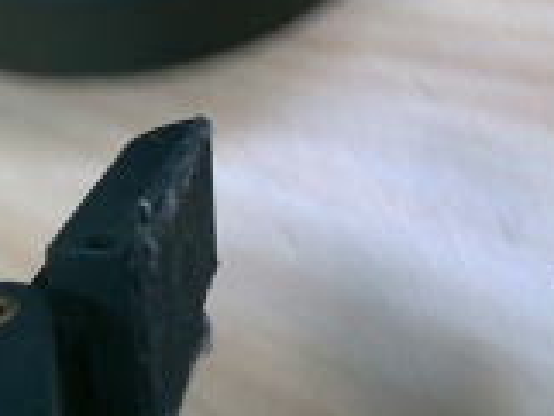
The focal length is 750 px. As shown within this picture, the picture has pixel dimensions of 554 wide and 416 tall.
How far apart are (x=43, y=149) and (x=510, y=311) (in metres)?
0.095

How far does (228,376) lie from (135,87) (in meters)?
0.062

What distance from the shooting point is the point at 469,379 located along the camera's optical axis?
12.9 cm

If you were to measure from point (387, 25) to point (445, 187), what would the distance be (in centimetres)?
3.9

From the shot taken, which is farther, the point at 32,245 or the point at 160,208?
the point at 32,245

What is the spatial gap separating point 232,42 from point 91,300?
9.0 cm

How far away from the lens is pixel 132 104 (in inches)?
6.06

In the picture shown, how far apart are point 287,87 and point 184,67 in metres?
0.022

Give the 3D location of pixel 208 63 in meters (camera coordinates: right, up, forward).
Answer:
(-0.014, 0.030, 0.156)

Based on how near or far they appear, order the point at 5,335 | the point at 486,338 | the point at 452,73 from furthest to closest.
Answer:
the point at 452,73
the point at 486,338
the point at 5,335

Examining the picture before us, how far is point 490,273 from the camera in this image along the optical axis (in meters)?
0.136

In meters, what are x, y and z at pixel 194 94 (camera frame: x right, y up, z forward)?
(-0.017, 0.023, 0.154)

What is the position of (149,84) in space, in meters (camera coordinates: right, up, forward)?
(-0.026, 0.026, 0.155)

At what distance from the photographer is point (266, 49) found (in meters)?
0.157

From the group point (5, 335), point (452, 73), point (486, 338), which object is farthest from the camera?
point (452, 73)

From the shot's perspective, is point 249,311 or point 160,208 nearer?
point 160,208

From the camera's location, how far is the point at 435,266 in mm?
137

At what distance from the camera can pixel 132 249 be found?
0.074m

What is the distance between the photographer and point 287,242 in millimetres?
141

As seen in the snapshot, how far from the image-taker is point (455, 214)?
0.461 feet

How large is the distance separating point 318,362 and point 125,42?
0.069m

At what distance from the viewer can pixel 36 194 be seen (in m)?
0.148
